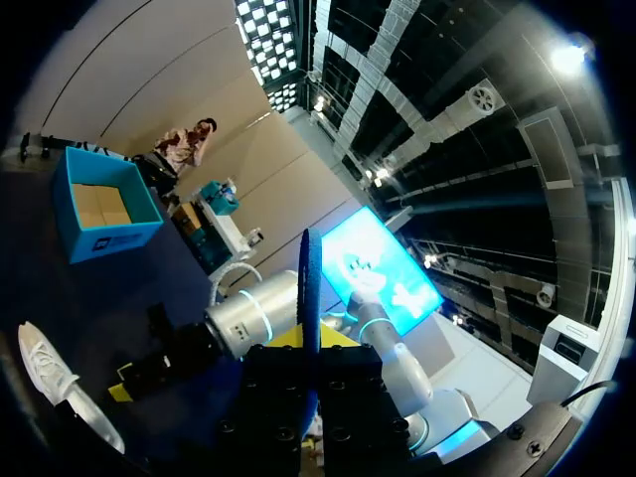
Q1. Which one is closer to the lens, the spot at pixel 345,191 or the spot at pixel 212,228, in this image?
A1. the spot at pixel 212,228

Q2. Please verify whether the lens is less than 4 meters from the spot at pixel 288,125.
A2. yes

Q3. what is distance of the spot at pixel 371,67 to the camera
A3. 2.94 meters

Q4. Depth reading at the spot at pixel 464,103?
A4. 2.07 meters

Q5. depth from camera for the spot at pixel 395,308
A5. 1.47 meters

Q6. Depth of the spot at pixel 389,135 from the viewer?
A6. 4.48 meters

